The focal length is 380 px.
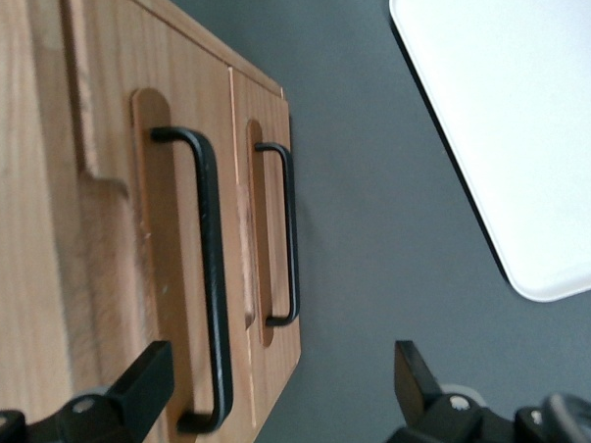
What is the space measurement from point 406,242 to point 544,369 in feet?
0.683

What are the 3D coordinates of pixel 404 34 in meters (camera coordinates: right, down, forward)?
(0.120, -0.207, 0.410)

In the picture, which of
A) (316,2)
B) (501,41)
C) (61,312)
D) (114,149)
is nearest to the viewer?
(61,312)

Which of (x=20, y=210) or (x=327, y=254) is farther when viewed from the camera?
(x=327, y=254)

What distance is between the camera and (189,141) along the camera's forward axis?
0.632 feet

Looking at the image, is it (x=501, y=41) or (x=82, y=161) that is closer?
(x=82, y=161)

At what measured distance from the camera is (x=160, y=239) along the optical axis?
0.200 metres

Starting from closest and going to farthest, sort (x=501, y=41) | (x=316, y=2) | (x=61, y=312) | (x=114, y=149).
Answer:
(x=61, y=312) → (x=114, y=149) → (x=501, y=41) → (x=316, y=2)

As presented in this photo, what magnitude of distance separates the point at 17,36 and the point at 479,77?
1.326 feet

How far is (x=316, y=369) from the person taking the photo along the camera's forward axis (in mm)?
492

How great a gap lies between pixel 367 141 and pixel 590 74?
23.1 centimetres

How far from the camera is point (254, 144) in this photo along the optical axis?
13.14 inches

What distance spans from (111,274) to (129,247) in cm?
1.6

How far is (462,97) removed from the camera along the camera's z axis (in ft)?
1.323

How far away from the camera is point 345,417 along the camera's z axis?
1.604 ft

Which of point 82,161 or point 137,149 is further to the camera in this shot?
point 137,149

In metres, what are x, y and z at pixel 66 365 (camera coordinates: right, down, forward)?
(-0.090, 0.056, 0.149)

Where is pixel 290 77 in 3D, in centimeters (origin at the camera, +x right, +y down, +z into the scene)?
(-0.6, -17.4, 45.4)

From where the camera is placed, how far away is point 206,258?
202 mm

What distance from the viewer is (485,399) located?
0.438 m

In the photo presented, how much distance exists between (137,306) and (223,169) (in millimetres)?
127

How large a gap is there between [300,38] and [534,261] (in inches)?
14.47

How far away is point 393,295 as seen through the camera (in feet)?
1.486
